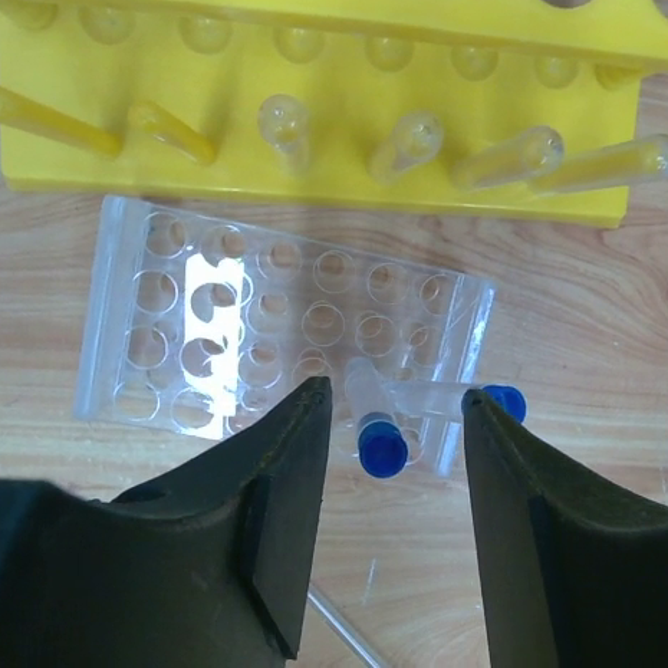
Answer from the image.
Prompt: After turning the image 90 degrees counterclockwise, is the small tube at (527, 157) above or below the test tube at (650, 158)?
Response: below

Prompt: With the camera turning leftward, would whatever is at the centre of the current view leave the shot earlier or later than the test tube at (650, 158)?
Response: later

